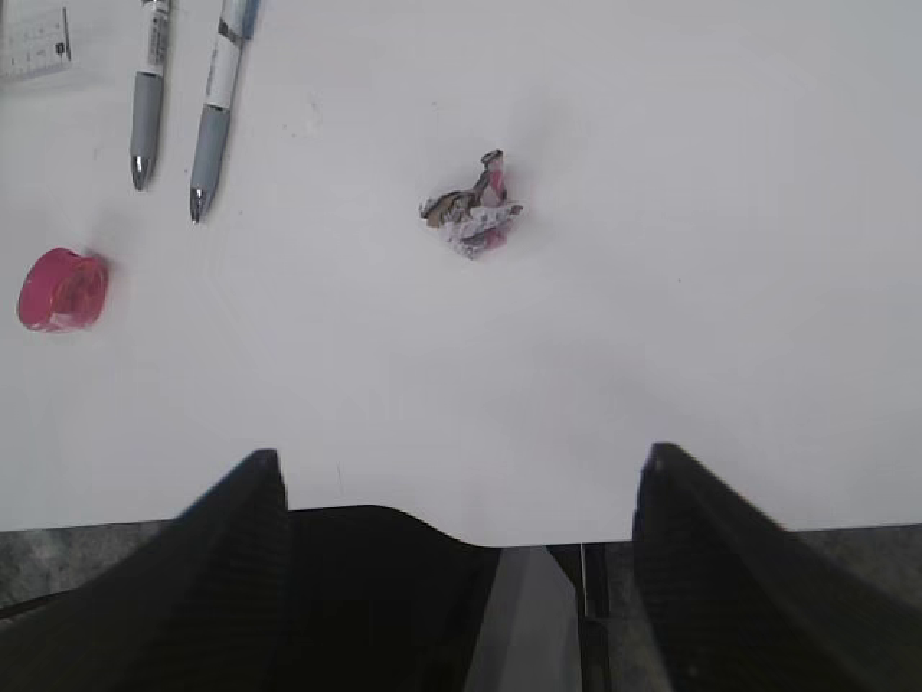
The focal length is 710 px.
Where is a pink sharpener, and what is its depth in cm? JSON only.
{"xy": [62, 286], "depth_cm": 33.6}
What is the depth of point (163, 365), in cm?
36.1
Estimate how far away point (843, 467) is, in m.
0.31
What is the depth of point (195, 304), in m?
0.36
